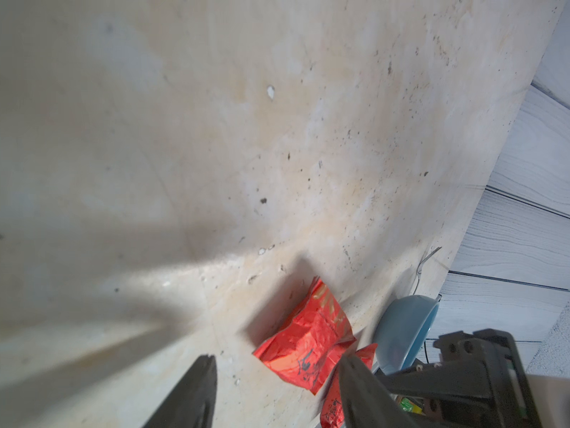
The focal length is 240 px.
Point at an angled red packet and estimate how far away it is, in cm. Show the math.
Position in the image: (302, 352)
Edge pixels: (280, 377), (339, 306)
Size in the image = √((339 − 280)² + (377 − 306)²) = 92 px
Actual size ≈ 5.0 cm
Distance from the camera = focal length × actual size / size in the image = 240 × 5.0 / 92 = 13.0 cm
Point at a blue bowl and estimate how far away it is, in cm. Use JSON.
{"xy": [404, 324], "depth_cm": 29.2}
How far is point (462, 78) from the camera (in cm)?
21.5
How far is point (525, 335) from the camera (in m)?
0.56
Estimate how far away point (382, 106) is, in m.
0.14
